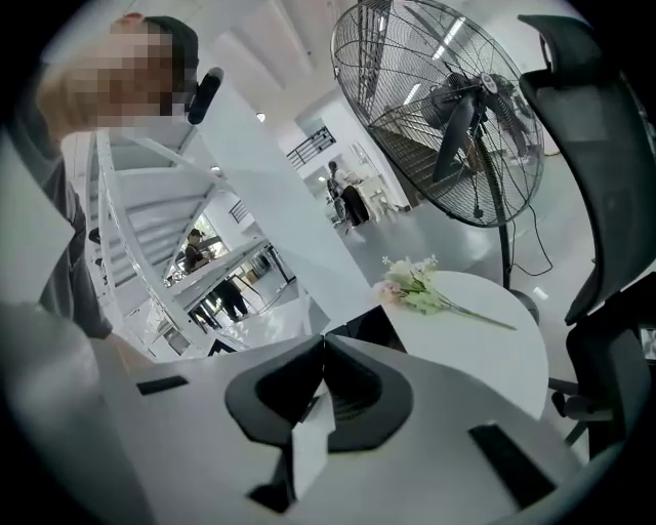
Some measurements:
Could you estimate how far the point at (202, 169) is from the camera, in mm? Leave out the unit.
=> 478
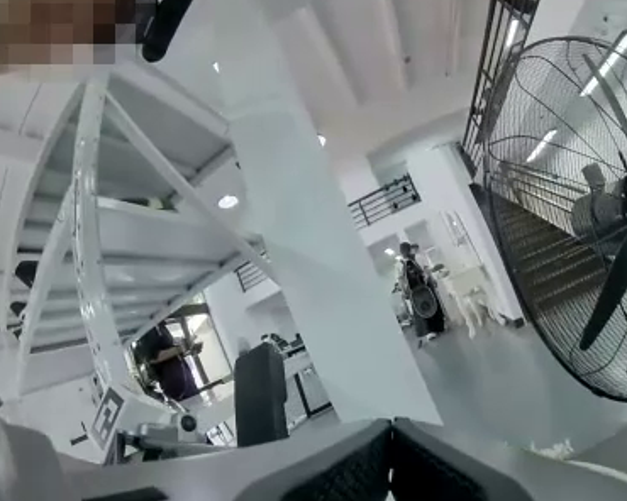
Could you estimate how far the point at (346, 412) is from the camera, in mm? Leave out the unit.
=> 596
